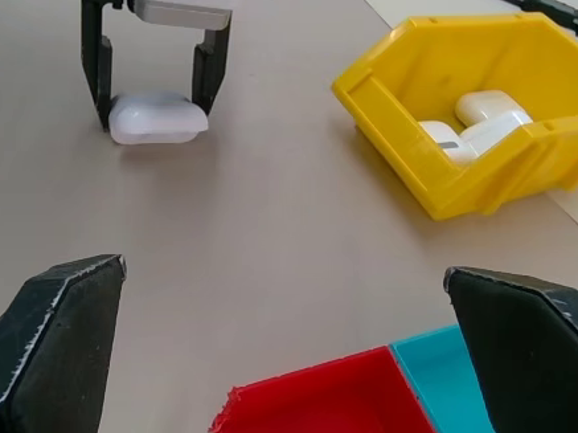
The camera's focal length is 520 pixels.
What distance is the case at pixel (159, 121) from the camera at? 302 mm from the camera.
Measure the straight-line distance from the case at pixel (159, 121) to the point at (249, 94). I get 96 mm.
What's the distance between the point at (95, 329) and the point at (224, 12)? Estimated: 196 mm.
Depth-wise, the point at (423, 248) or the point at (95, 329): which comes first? The closer one is the point at (95, 329).
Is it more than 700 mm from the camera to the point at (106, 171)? Nope
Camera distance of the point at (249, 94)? Close to 380 mm.
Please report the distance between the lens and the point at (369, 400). The camera is 234 mm from the point at (369, 400).
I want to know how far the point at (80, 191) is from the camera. Estimated at 277 mm.
